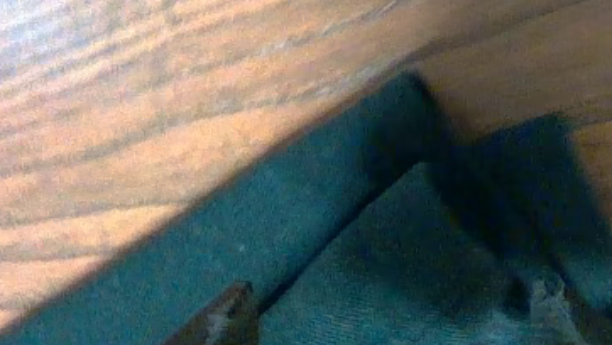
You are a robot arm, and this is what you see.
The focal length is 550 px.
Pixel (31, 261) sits 21.5 centimeters from the camera.
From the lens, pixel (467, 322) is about 13.7 centimeters away.
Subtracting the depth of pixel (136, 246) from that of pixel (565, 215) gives -6.7 centimeters.
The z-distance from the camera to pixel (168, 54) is 18.3 centimeters.
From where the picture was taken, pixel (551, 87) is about 13.0 centimeters away.
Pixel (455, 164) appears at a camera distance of 13.8 centimeters.
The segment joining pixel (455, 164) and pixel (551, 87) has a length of 3.1 centimeters.
